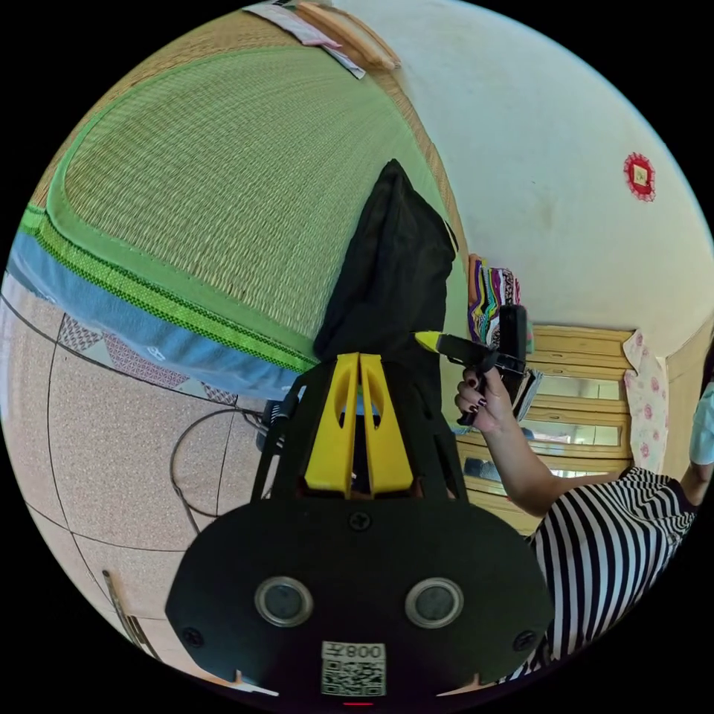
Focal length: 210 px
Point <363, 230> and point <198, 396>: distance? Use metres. ~0.669 m
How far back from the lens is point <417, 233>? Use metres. ~0.335 m
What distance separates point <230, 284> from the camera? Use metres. ~0.127 m
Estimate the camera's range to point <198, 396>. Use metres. ~0.548 m
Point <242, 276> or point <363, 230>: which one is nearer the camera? point <242, 276>
